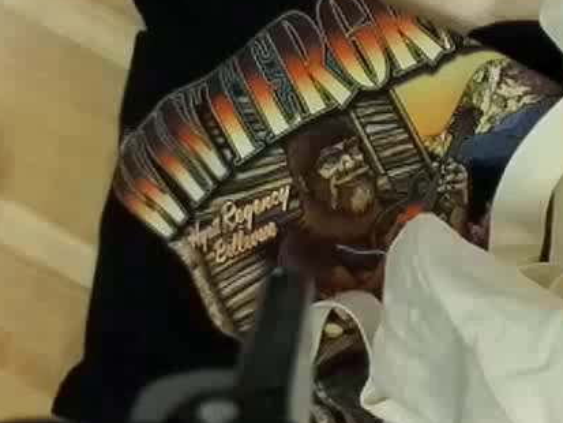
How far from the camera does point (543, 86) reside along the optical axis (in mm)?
446

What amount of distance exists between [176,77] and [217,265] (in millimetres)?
96

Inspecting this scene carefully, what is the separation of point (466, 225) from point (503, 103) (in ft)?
0.198

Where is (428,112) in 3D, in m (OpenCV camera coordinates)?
(0.070, -0.047, 0.468)

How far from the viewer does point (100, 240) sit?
54.9cm

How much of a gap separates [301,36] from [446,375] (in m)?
0.186

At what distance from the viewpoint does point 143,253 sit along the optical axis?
0.534 metres

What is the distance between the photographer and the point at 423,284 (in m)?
0.373

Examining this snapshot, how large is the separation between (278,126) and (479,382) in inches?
7.33

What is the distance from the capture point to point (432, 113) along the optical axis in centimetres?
46.7

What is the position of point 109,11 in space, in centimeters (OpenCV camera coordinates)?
(-9.0, -10.6, 54.9)

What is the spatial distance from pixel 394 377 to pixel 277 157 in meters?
0.128

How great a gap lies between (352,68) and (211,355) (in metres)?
0.171

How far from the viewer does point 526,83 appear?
449mm

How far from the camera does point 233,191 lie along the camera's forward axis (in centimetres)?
50.1

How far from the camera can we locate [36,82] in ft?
1.881

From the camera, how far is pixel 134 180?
52.1 centimetres

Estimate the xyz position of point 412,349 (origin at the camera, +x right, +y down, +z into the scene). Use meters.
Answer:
(0.053, 0.056, 0.402)
